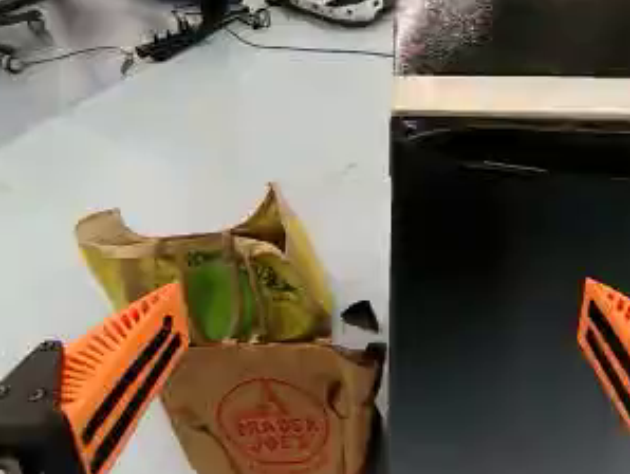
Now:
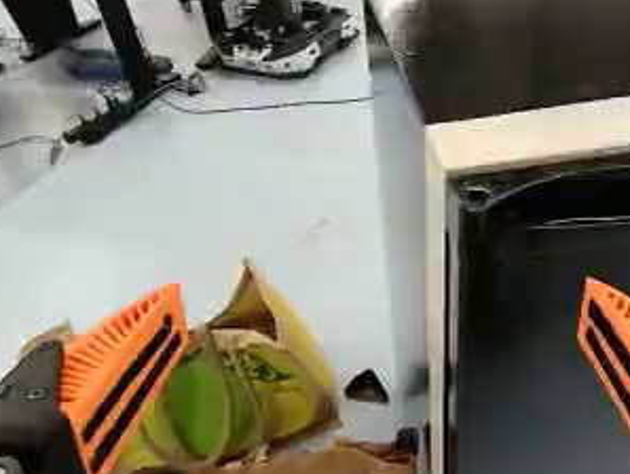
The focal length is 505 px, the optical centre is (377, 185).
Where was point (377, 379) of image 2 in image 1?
[372, 311]
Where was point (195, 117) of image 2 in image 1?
[255, 50]
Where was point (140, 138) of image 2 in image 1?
[203, 63]
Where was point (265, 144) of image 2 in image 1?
[315, 86]
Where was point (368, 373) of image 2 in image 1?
[365, 304]
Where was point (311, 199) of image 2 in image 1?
[347, 144]
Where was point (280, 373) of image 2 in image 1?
[286, 284]
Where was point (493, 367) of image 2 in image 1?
[421, 274]
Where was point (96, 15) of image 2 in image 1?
out of view
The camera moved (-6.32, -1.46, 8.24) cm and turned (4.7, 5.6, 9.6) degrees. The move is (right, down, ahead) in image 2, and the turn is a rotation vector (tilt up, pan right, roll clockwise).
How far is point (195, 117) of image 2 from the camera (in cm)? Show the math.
In image 1: (255, 50)
Lens distortion: small
Corrected for the turn = (255, 50) rotated by (-4.7, -5.6, -9.6) degrees = (186, 116)
Parallax in x = 186 - 195 = -9 px, too small to triangulate
Depth ≈ 197.2 cm
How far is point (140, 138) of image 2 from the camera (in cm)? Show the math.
In image 1: (203, 63)
Lens distortion: small
Corrected for the turn = (203, 63) rotated by (-4.7, -5.6, -9.6) degrees = (134, 137)
Parallax in x = 134 - 140 = -6 px, too small to triangulate
Depth ≈ 187.6 cm
